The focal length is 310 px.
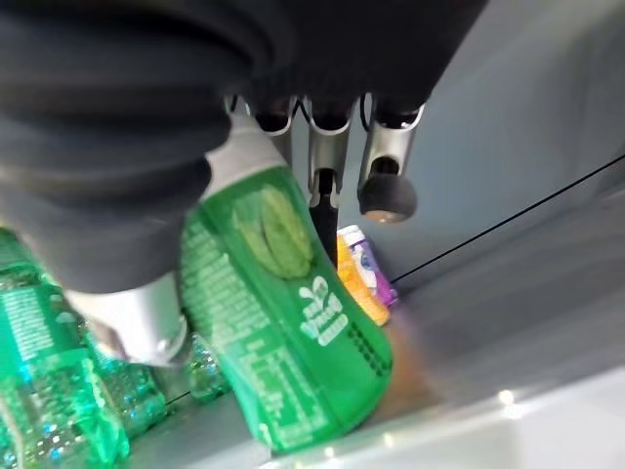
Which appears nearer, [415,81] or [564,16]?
[415,81]

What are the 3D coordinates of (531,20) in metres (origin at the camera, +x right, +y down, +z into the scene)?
(0.170, -0.167, 0.220)

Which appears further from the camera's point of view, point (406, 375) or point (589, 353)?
point (406, 375)

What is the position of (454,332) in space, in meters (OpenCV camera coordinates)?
(0.064, 0.034, 0.126)

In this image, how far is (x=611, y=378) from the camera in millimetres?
61

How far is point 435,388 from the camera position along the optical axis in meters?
0.09

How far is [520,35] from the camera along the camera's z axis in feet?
0.74

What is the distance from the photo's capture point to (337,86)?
0.07 metres

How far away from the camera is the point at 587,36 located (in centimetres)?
21.0

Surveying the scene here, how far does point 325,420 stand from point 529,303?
0.09 meters

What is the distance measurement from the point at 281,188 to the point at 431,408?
70mm

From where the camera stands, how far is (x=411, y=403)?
8.7 centimetres

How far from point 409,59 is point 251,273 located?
62 mm

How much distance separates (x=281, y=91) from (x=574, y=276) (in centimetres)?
12.7

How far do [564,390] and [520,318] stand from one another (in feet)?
0.16

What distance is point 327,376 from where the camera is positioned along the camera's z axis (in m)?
0.08

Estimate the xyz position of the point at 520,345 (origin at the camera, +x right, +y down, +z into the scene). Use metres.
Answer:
(0.065, 0.028, 0.089)

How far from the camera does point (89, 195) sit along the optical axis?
51 mm

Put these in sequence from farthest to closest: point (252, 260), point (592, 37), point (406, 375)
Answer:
point (592, 37), point (406, 375), point (252, 260)

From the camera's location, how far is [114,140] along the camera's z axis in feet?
0.15

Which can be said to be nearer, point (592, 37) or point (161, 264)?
point (161, 264)

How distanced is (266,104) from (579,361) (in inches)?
4.59

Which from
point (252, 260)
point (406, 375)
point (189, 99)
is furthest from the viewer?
point (406, 375)
